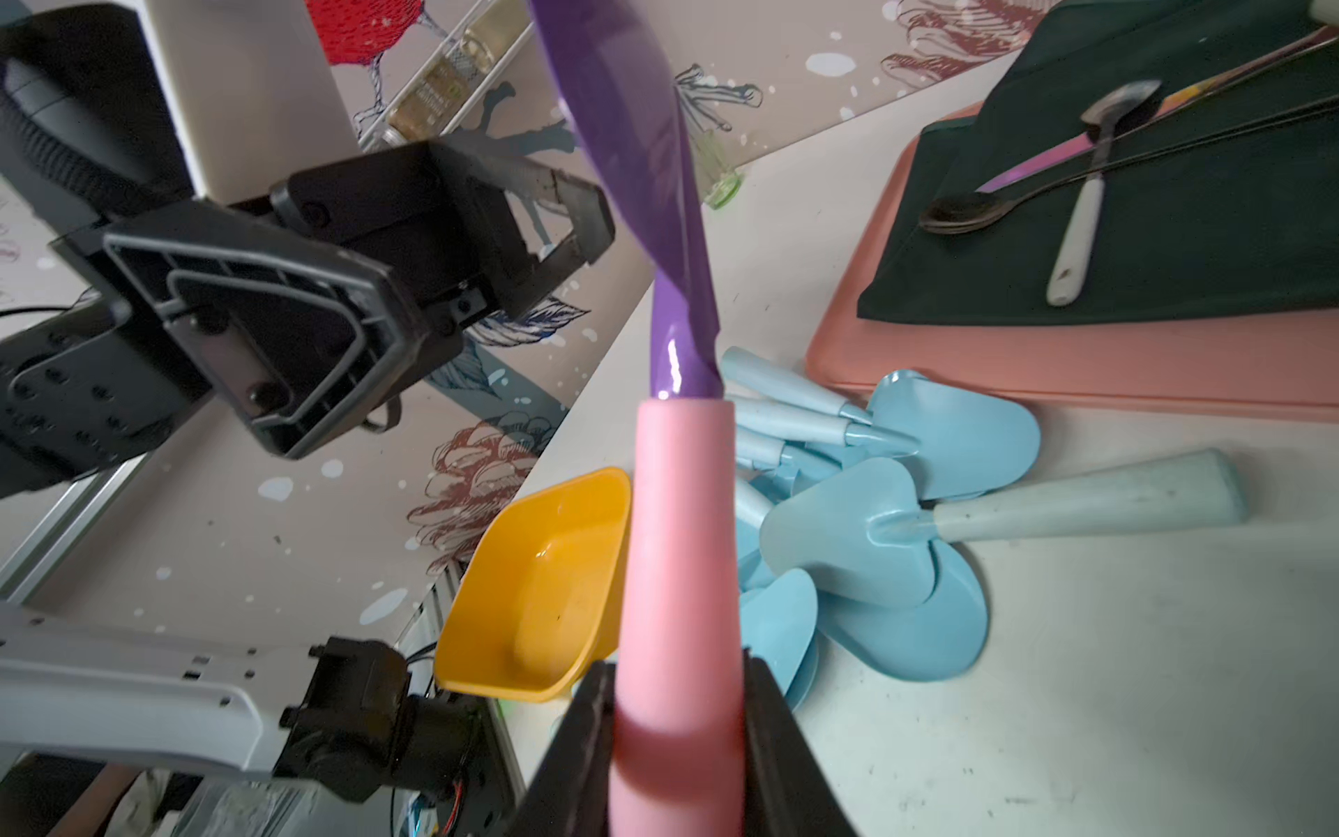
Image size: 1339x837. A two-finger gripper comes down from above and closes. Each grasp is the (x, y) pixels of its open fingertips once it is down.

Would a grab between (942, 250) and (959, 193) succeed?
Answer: Yes

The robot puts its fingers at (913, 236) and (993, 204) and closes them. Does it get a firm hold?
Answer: No

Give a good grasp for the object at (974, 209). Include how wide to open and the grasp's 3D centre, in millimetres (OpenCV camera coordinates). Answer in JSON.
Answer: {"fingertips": [[937, 263], [971, 177]], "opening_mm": 77, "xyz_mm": [206, -132, 342]}

